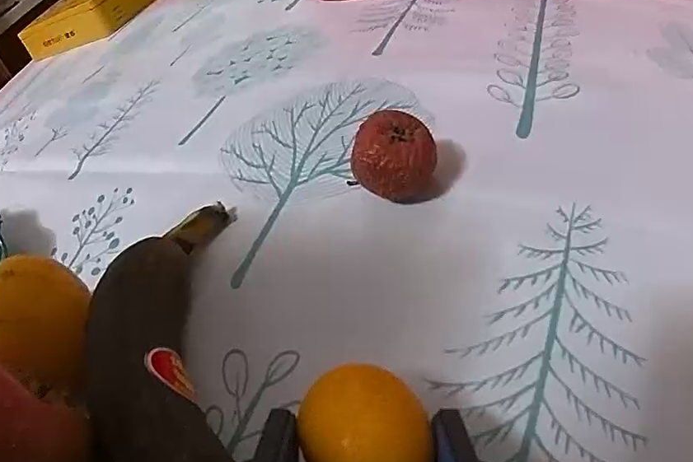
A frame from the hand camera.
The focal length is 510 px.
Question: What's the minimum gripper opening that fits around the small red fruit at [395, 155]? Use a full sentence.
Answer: A grasp on the small red fruit at [395, 155] requires a jaw opening of about 1 in.

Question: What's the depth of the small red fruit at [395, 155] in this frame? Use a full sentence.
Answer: The small red fruit at [395, 155] lies at roughly 6 in from the camera.

